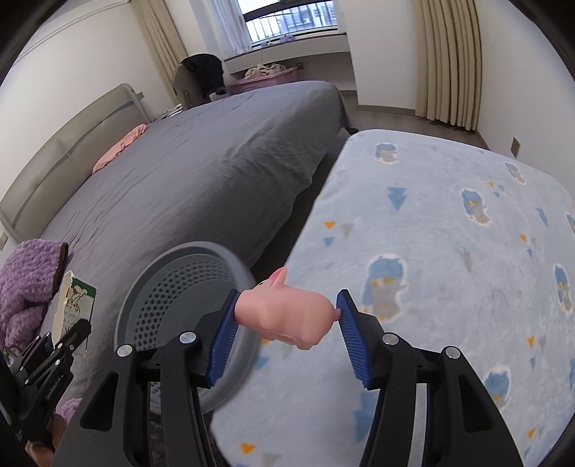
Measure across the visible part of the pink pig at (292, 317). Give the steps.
Physical span: about 4.2 cm
Opposite edges: (253, 288), (321, 339)
Span in pixels = sqrt((321 - 253)^2 + (339 - 288)^2) = 85 px
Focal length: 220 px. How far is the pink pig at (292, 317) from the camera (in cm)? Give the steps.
Distance = focal length * physical span / span in pixels = 220 * 4.2 / 85 = 10.9 cm
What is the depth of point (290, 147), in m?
0.65
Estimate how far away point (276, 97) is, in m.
0.77
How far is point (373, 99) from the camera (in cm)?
150.9
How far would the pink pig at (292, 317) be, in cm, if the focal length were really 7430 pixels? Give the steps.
Distance = focal length * physical span / span in pixels = 7430 * 4.2 / 85 = 367.1 cm
